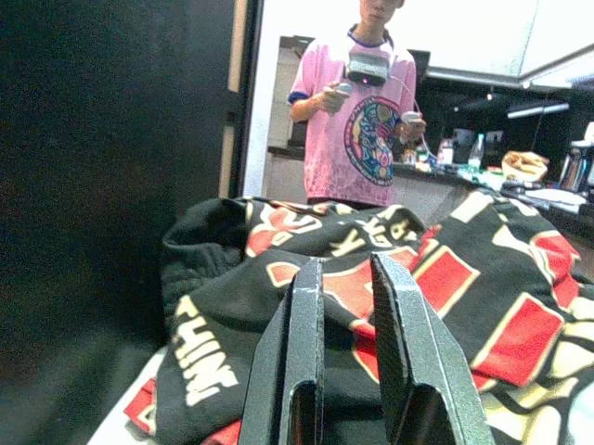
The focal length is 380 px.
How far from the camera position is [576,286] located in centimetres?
17.5

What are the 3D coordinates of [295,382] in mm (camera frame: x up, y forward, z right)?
(-28, 66, -1)

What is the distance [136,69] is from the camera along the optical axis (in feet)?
0.637

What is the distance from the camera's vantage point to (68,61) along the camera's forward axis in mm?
149

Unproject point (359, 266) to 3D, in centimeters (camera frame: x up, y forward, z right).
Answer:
(-2.4, 21.0, 3.4)

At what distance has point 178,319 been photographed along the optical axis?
0.200m

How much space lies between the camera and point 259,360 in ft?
0.243

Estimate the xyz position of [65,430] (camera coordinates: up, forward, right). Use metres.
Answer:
(-0.099, 0.179, -0.112)

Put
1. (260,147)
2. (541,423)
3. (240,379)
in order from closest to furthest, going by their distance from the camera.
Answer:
(541,423), (240,379), (260,147)

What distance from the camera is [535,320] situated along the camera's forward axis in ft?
0.486

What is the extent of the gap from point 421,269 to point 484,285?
0.026 m

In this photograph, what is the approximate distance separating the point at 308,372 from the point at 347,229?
177 mm

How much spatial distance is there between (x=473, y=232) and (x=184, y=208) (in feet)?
0.648

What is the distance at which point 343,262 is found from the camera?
21.7cm

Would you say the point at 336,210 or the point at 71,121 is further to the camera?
the point at 336,210

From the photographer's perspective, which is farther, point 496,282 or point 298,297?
point 496,282

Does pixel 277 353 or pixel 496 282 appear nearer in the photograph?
pixel 277 353

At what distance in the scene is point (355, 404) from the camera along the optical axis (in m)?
0.134

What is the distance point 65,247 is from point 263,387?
137mm

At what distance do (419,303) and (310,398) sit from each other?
3.1 cm

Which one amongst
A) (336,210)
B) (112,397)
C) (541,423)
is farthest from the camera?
(336,210)

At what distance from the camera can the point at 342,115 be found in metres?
1.271

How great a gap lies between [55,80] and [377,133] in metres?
1.233
